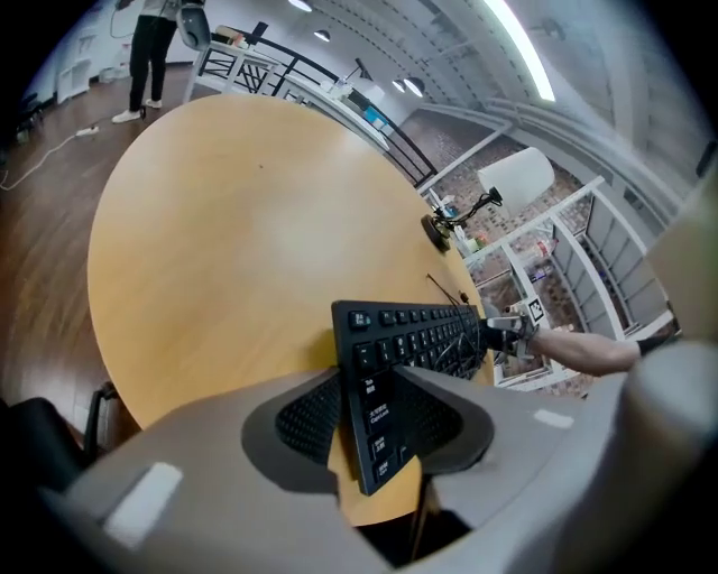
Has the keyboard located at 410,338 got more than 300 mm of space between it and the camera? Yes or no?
No
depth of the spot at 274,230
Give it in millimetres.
The spot at 274,230 sits about 117 mm away.
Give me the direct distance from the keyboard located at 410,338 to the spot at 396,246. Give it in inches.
My estimate is 6.5 in.
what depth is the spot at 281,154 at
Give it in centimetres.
Approximately 16.7 cm.
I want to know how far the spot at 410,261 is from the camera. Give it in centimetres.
Depth: 26.5 cm.
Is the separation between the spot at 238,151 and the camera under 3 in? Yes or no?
No
